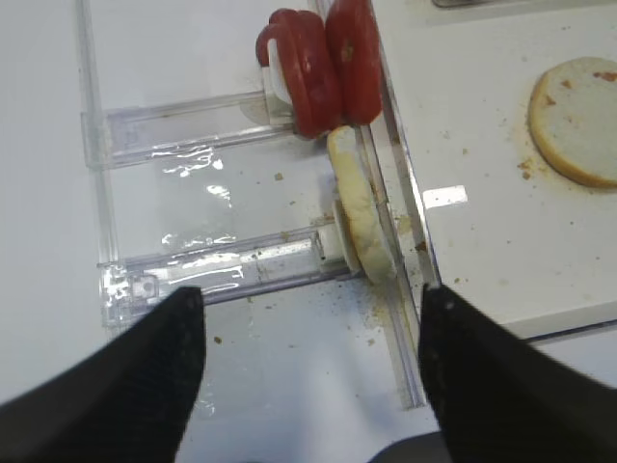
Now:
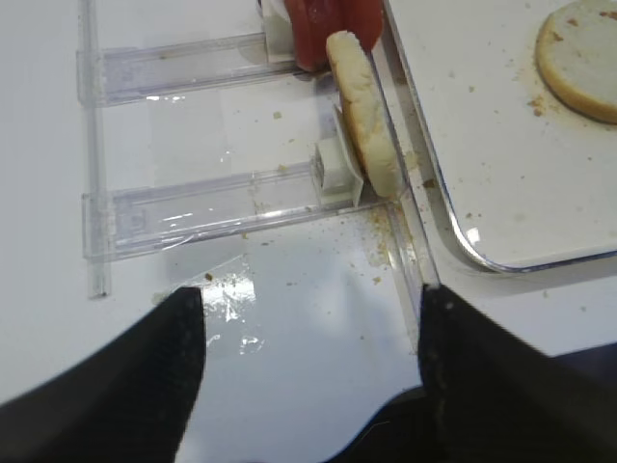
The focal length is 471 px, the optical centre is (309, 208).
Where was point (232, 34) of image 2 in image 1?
[234, 89]
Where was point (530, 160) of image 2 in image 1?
[516, 225]
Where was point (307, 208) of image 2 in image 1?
[307, 274]
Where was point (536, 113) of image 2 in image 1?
[525, 176]
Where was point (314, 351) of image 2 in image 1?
[314, 410]
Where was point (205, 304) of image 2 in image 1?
[216, 367]
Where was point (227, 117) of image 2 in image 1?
[230, 179]
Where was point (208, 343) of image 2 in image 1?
[219, 404]
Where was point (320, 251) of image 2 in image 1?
[320, 314]
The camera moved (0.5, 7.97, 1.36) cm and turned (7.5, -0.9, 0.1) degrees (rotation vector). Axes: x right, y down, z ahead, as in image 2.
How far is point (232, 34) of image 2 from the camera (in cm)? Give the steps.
Same point in image 1: (234, 89)
Lens distortion: small
Corrected for the turn = (234, 89) rotated by (-7.5, 0.9, -0.1) degrees = (243, 153)
Parallax in y = 153 - 34 = 119 px
Pixels from centre = 153 - 208 = -55 px
Depth = (focal length * move down - pixels from centre * move ahead) / parallax = (471 * 7.97 - (-55) * 1.36) / 119 = (3753.87 - (-74.8)) / 119 = 3828.67 / 119 = 32.2 cm
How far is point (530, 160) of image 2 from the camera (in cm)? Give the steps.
Same point in image 1: (516, 225)
Lens distortion: small
Corrected for the turn = (516, 225) rotated by (-7.5, 0.9, -0.1) degrees = (528, 287)
Parallax in y = 287 - 160 = 127 px
Pixels from centre = 287 - 208 = 79 px
Depth = (focal length * move down - pixels from centre * move ahead) / parallax = (471 * 7.97 - 79 * 1.36) / 127 = (3753.87 - 107.44) / 127 = 3646.43 / 127 = 28.7 cm
